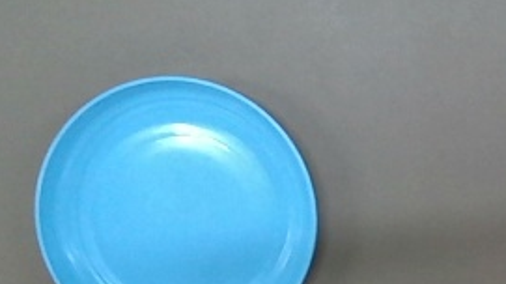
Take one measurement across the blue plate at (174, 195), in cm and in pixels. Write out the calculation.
Real span ≈ 19.7 cm
Edge pixels: (36, 215), (316, 215)
Apparent span = 316 − 36 = 280 px
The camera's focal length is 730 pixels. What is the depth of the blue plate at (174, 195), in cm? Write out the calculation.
Depth = focal length × real span / apparent span = 730 × 19.7 / 280 = 51.4 cm
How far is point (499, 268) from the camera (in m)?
0.539
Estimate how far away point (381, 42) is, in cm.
51.0
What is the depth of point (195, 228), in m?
0.527
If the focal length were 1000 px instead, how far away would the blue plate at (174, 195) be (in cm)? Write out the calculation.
Depth = focal length × real span / apparent span = 1000 × 19.7 / 280 = 70.4 cm
